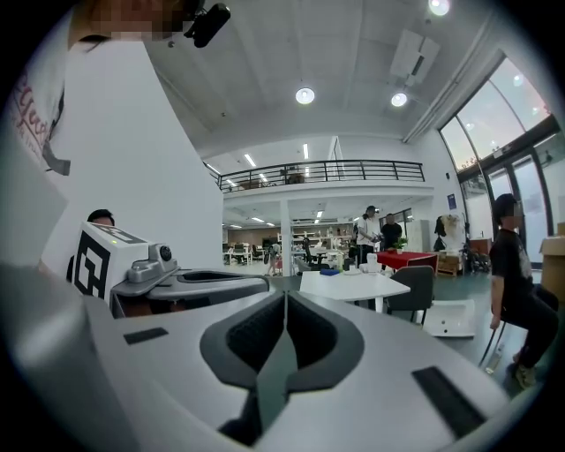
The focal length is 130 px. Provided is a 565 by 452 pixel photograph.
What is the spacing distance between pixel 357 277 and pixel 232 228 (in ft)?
26.751

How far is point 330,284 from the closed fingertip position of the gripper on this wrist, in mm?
956

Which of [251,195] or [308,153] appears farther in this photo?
[308,153]

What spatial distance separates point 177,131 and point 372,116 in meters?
5.886

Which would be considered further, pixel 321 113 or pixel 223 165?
pixel 223 165

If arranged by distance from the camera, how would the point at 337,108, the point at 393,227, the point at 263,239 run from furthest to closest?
the point at 263,239, the point at 337,108, the point at 393,227

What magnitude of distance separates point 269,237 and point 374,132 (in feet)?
23.434

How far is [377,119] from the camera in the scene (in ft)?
11.652

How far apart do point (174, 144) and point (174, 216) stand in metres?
0.955

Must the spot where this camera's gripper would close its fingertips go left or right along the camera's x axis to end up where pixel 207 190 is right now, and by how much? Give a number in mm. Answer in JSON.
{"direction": "left", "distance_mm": 1322}

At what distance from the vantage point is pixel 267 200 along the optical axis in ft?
13.783

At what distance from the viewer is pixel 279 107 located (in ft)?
12.894

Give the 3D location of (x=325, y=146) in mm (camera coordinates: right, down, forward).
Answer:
(1910, -3897, 5680)

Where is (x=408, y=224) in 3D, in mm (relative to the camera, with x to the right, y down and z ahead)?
(5178, -111, 4450)

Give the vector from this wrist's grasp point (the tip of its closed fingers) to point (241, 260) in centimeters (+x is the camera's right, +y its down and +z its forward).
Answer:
(-248.4, 185.3, 711.9)

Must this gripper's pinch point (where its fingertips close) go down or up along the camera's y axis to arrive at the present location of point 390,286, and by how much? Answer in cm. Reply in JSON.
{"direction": "down", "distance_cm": 33.8}

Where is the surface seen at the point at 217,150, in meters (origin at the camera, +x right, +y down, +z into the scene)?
(-2.931, -3.322, 4.936)

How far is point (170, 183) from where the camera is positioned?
4.209 feet

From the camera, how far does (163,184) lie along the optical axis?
118.3 cm

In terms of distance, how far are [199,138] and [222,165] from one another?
2.079m

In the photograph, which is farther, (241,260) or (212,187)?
(241,260)

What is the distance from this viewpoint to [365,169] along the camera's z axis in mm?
3975

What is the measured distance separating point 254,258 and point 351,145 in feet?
23.613

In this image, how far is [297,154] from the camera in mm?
6308

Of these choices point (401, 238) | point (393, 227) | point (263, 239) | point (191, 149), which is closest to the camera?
point (191, 149)

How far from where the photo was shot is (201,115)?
3.732 metres

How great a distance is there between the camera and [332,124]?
13.391 ft
